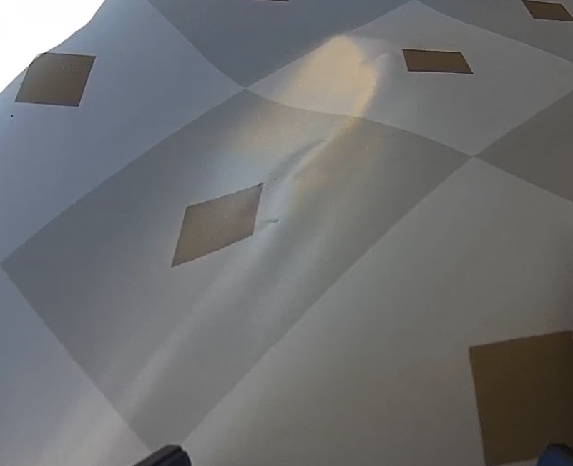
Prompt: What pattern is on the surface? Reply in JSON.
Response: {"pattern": "large checks with a smaller diamond inside"}

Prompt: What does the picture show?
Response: A close view of a slightly creased, pale sheet-like surface with large grey and whitish checks and smaller brown diamonds, with dark tips at the bottom edge.

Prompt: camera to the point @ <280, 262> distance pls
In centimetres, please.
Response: 21.8

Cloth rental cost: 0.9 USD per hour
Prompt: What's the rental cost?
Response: The rental cost is 0.9 USD per hour.

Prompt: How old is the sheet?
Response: Can't tell from the photo.

